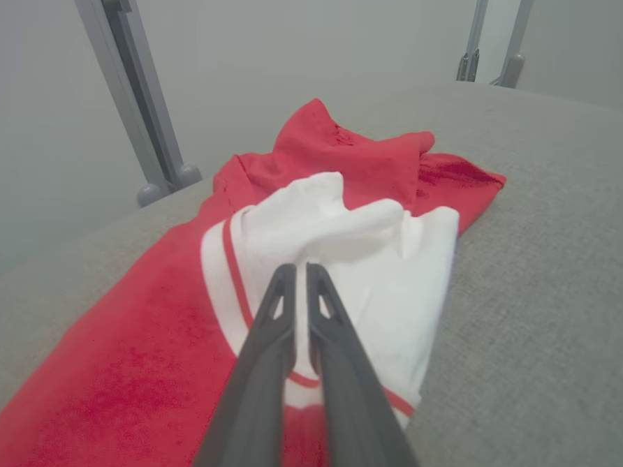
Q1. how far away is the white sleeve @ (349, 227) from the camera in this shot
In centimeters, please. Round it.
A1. 16

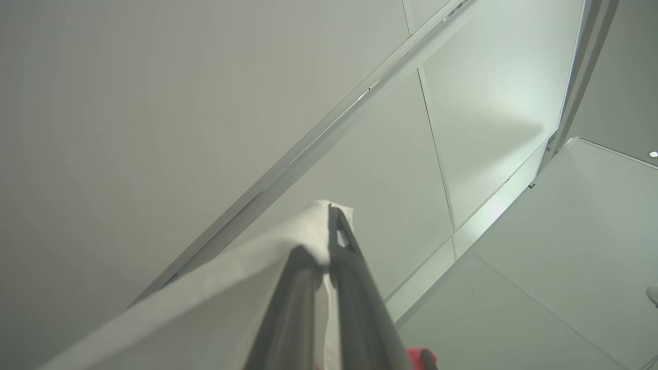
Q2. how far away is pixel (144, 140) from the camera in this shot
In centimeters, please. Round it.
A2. 38

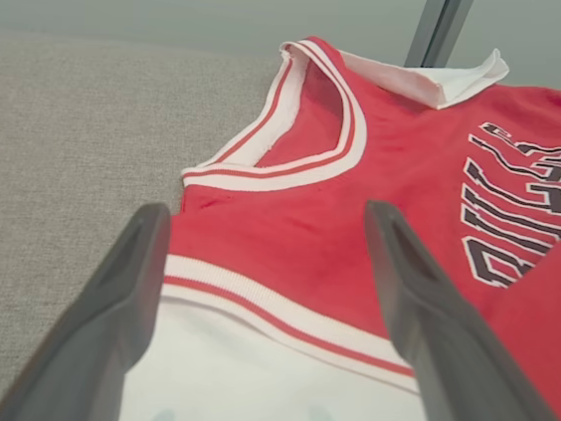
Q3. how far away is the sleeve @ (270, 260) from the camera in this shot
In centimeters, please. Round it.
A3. 20

